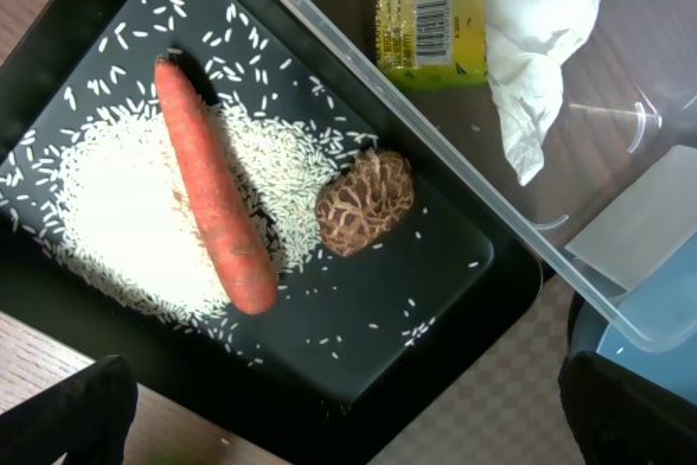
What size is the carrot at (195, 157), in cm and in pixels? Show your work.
Real size: about 13.2 cm
Edges: (156, 66), (263, 311)
Size in the image = sqrt((263 - 156)^2 + (311 - 66)^2) = 267 px
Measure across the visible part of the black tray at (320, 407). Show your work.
Real size: about 27.4 cm
Edges: (7, 62), (446, 386)
Size in the image = sqrt((446 - 7)^2 + (386 - 62)^2) = 546 px
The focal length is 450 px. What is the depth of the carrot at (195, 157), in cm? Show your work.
Depth = focal length * real size / size in the image = 450 * 13.2 / 267 = 22.2 cm
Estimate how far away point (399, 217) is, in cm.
25.0
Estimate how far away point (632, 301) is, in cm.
23.1
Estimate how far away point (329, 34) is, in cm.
15.0
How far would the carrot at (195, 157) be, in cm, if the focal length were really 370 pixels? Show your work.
Depth = focal length * real size / size in the image = 370 * 13.2 / 267 = 18.3 cm
